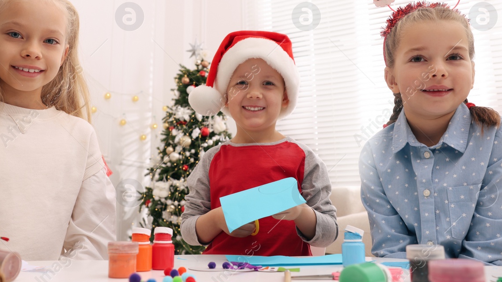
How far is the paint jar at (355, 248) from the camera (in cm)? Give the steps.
Edges: (349, 225), (351, 264)
True size ~ 7.3 cm
Apparent size = sqrt((351 - 349)**2 + (264 - 225)**2) = 39 px
Focal length ~ 450 px
Depth = focal length * true size / apparent size = 450 * 7.3 / 39 = 84.2 cm
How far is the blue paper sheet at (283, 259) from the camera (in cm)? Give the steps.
Edges: (229, 261), (342, 259)
True size ~ 23.7 cm
Apparent size = sqrt((342 - 229)**2 + (261 - 259)**2) = 113 px
Depth = focal length * true size / apparent size = 450 * 23.7 / 113 = 94.4 cm
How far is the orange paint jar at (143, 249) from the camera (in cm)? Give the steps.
Edges: (140, 227), (143, 271)
True size ~ 8.3 cm
Apparent size = sqrt((143 - 140)**2 + (271 - 227)**2) = 44 px
Depth = focal length * true size / apparent size = 450 * 8.3 / 44 = 84.9 cm
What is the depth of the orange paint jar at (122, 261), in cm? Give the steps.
Edges: (122, 241), (122, 278)
True size ~ 6.2 cm
Apparent size = 278 - 241 = 37 px
Depth = focal length * true size / apparent size = 450 * 6.2 / 37 = 75.4 cm
